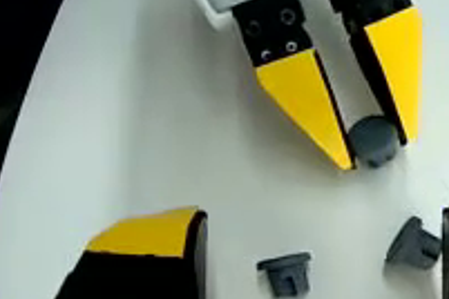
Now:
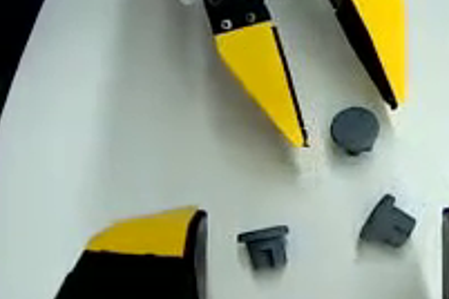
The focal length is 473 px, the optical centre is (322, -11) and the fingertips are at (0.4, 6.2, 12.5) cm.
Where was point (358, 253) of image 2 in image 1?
[383, 277]
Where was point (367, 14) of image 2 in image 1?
[379, 45]
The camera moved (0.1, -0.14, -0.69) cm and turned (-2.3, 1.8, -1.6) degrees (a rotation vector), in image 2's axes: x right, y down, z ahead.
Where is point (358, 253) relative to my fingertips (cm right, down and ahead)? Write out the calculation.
Same point in image 1: (383, 277)
Lens distortion: too large to triangulate
Depth by eye ≈ 14.8 cm
Right of the camera ≈ 1.3 cm
Down from the camera ≈ 9.3 cm
From the fingertips = (right, down, depth) − fingertips = (1.3, 9.3, 14.8) − (0.4, 6.2, 12.5) = (0.9, 3.1, 2.3) cm
Between the fingers? no
